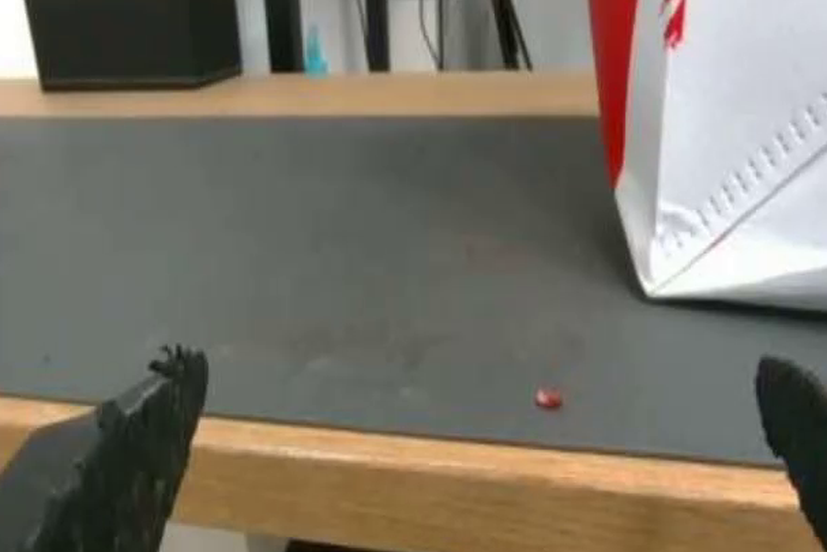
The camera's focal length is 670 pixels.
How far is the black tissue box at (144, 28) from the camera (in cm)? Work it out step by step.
Actual span ~ 22.8 cm
Edges: (31, 34), (235, 24)
Apparent span = sqrt((235 - 31)**2 + (34 - 24)**2) = 204 px
Distance = focal length * actual span / apparent span = 670 * 22.8 / 204 = 74.9 cm
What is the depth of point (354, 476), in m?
0.213
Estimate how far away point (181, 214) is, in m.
0.387
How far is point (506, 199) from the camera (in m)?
0.388
